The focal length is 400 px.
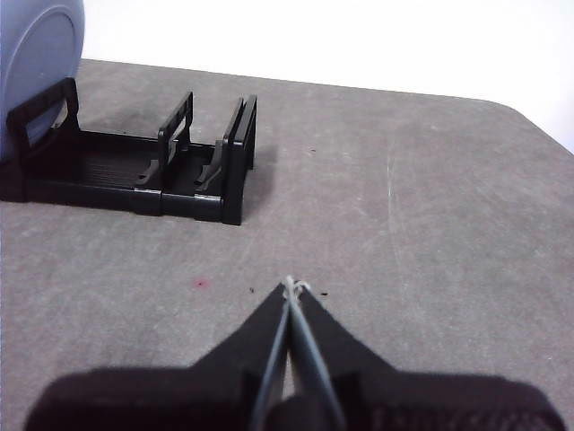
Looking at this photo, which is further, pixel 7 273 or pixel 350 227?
pixel 350 227

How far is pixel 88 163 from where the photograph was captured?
403 millimetres

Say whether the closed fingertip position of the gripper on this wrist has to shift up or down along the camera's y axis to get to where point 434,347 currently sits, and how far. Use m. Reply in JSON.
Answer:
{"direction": "down", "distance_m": 0.061}

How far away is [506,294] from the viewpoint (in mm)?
314

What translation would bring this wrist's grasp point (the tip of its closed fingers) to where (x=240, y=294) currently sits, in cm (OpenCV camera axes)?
(-3.7, 3.1, 15.0)

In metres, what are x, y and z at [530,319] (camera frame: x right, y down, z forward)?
(0.171, 0.076, 0.294)

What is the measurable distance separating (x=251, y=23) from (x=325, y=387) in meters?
0.70

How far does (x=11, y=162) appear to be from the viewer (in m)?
0.34

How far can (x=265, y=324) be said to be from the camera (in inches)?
3.86

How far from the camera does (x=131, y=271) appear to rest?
0.958 ft

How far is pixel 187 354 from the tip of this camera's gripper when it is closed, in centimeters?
13.6

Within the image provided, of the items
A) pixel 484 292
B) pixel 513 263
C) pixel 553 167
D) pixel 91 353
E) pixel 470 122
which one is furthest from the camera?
pixel 470 122

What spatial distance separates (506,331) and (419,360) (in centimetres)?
7.5

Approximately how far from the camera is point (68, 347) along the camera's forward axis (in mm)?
235

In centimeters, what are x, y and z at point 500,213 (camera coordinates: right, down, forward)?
(20.9, -0.1, 41.3)

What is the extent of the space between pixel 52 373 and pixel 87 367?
18mm

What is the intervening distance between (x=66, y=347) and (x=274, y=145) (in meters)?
0.33

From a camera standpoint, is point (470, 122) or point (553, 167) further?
point (470, 122)

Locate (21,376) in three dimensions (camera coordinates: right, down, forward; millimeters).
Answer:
(-147, 88, 217)

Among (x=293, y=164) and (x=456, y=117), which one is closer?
(x=293, y=164)

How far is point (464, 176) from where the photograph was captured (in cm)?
47.6

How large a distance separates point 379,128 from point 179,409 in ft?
1.84

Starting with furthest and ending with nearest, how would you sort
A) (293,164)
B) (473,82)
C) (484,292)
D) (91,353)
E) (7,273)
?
(473,82), (293,164), (484,292), (7,273), (91,353)

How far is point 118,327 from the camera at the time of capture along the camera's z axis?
251 mm

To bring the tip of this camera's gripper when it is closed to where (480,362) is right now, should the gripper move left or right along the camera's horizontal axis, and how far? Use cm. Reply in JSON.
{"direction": "right", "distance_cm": 11.9}

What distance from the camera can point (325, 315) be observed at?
10.4 centimetres

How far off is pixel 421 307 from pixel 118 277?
8.50 inches
